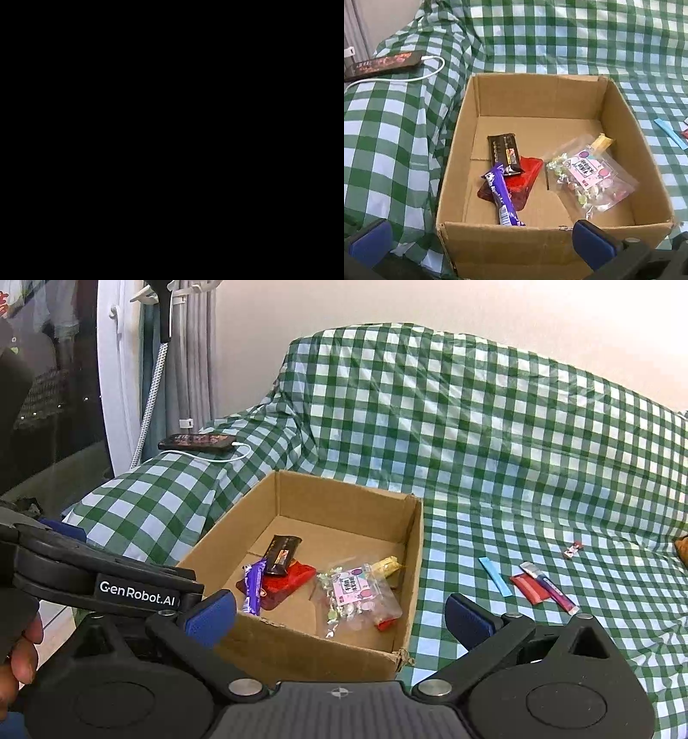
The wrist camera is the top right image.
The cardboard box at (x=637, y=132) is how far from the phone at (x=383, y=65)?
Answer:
about 47.2 cm
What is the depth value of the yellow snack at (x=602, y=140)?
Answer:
about 48.4 cm
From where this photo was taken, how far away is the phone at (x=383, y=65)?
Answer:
about 48.4 cm
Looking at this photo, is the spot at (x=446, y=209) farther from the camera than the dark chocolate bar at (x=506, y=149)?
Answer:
no
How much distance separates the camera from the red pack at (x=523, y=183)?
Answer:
about 44.3 cm
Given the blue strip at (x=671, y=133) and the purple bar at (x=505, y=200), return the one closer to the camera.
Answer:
the purple bar
